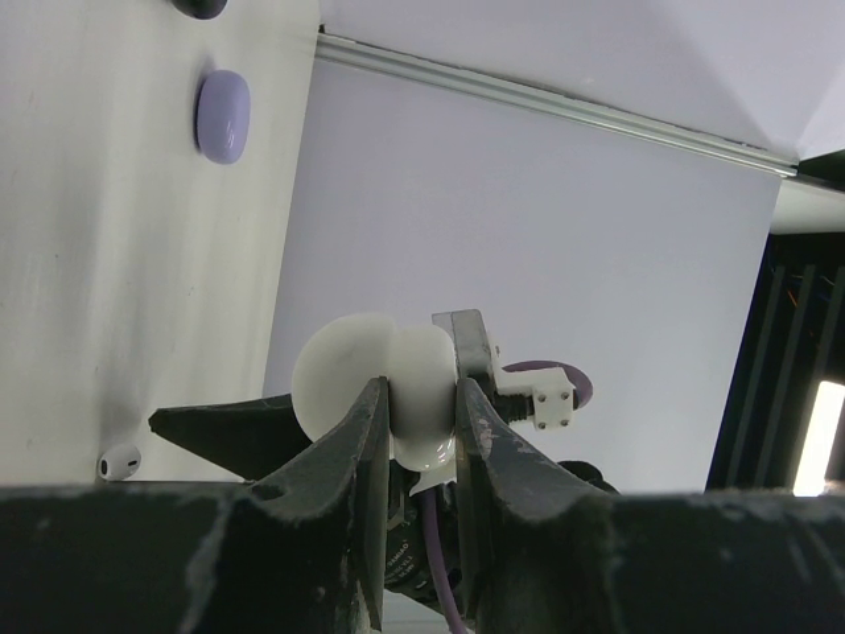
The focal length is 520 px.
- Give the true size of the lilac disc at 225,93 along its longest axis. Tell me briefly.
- I'd guess 1.9 in.
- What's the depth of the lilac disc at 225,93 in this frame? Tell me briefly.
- I'd say 10.4 in.
